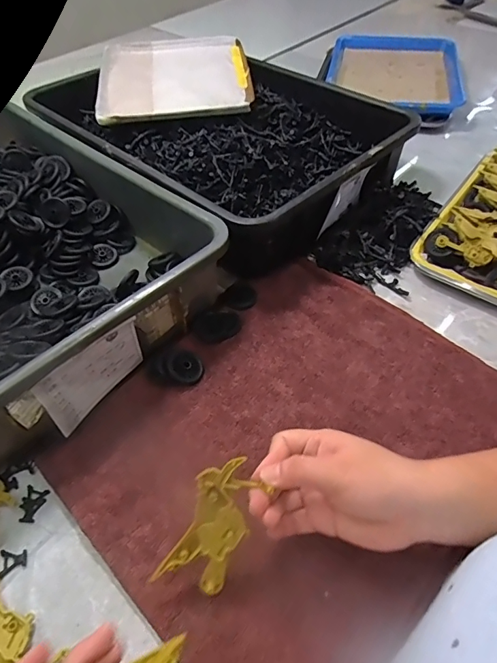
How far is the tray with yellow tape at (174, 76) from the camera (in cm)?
72.5
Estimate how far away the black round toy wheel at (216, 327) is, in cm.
48.3
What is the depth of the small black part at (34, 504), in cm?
37.2
